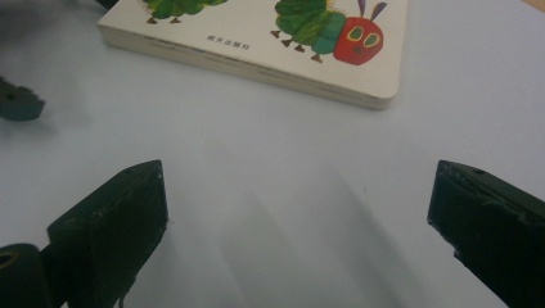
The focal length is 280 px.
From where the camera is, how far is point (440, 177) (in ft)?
0.255

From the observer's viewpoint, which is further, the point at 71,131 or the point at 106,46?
the point at 106,46

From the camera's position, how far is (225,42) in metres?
0.160

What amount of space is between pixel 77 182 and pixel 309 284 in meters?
0.116

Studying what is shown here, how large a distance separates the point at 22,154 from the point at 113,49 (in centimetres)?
8.1

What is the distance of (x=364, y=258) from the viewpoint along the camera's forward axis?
0.116 m

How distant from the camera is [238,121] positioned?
151 millimetres

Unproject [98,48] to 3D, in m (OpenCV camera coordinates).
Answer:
(-0.112, -0.068, 0.179)

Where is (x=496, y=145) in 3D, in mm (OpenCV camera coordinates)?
(117, -4, 144)

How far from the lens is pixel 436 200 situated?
8.0 centimetres

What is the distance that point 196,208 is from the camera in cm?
12.6

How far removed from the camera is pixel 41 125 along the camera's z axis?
0.488ft

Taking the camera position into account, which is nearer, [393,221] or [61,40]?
[393,221]

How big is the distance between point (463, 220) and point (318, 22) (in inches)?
5.61

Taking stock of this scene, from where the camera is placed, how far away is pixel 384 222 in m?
0.124

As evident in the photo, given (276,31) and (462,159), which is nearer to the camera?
(462,159)

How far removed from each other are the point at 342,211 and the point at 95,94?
0.150 metres

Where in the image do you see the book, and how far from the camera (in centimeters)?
(359, 77), 15.2 centimeters
